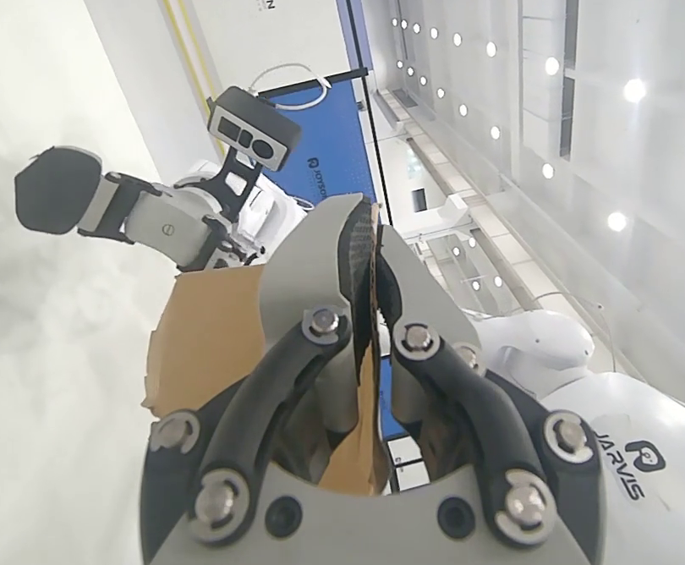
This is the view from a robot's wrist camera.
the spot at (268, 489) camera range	0.07 m
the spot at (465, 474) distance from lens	0.07 m
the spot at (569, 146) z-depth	4.72 m
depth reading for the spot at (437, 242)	6.82 m
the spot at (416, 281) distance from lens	0.10 m
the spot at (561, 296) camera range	5.28 m
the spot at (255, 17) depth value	2.48 m
